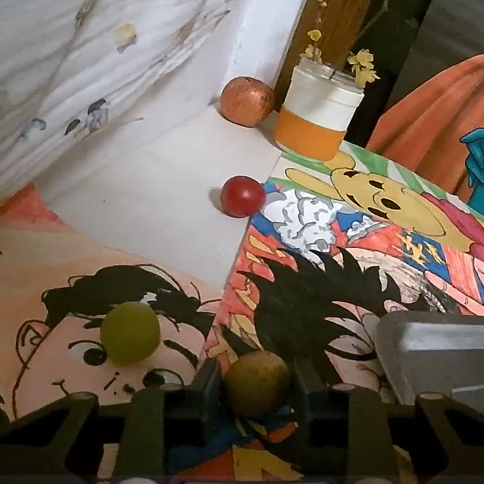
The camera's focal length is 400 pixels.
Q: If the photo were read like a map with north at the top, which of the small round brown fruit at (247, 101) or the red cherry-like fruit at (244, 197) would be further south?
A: the red cherry-like fruit
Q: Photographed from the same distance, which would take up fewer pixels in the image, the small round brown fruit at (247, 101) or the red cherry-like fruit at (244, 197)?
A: the red cherry-like fruit
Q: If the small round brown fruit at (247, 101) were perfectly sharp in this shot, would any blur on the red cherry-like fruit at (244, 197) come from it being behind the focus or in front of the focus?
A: in front of the focus
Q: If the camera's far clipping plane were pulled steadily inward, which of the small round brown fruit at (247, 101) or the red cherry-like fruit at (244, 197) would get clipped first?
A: the small round brown fruit
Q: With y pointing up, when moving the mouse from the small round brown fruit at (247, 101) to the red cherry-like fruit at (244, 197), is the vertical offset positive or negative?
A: negative
